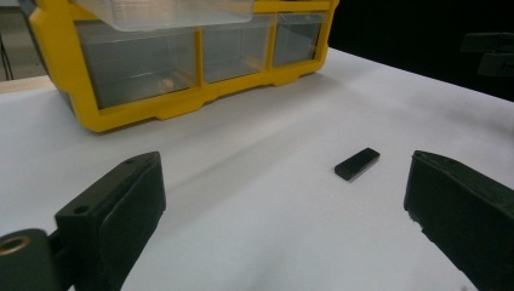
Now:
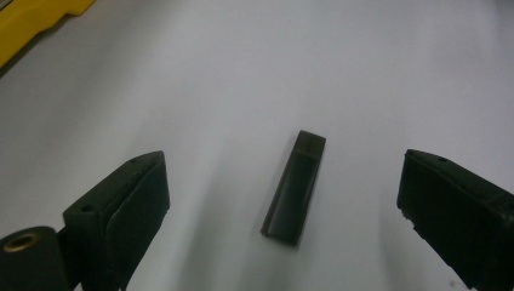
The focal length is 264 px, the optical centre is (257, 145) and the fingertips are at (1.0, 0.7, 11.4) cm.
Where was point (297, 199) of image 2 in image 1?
[356, 164]
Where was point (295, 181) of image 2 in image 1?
[357, 159]
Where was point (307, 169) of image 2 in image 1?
[365, 158]
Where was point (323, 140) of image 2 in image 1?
[378, 153]
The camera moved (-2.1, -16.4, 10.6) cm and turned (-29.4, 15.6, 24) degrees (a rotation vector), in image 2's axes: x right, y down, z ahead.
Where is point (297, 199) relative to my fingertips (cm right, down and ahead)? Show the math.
Match in image 1: (356, 164)
Lens distortion: small
With the camera's turn undone = (356, 164) rotated by (29.4, -15.6, -24) degrees = (257, -5)
Disparity in y = -5 − 199 = -204 px
Pixels from centre = -5 − 145 = -150 px
Depth = (focal length × move down − pixels from centre × move ahead) / disparity = (264 × (-16.4) − (-150) × 10.6) / (-204) = (-4329.6 − (-1590)) / (-204) = -2739.6 / (-204) = 13.4 cm
Right of the camera = (x − centre x) × depth / focal length = (297 − 257) × 13.4 / 264 = 2.0 cm
Down from the camera = (y − centre y) × depth / focal length = (199 − 145) × 13.4 / 264 = 2.7 cm
Offset = (right, down, depth) − fingertips = (2.0, 2.7, 13.4) − (1.0, 0.7, 11.4) = (1.0, 2.0, 2.0) cm
Between the fingers? no
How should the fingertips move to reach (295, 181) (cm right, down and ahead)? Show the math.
Match in image 1: (357, 159)
Lens distortion: small
With the camera's turn undone = (357, 159) rotated by (29.4, -15.6, -24) degrees = (256, -11)
Disparity in y = -11 − 181 = -192 px
Pixels from centre = -11 − 145 = -156 px
Depth = (focal length × move down − pixels from centre × move ahead) / disparity = (264 × (-16.4) − (-156) × 10.6) / (-192) = (-4329.6 − (-1653.6)) / (-192) = -2676 / (-192) = 13.9 cm
Right of the camera = (x − centre x) × depth / focal length = (295 − 257) × 13.9 / 264 = 2.0 cm
Down from the camera = (y − centre y) × depth / focal length = (181 − 145) × 13.9 / 264 = 1.9 cm
Offset = (right, down, depth) − fingertips = (2.0, 1.9, 13.9) − (1.0, 0.7, 11.4) = (1.0, 1.2, 2.5) cm
Between the fingers? no
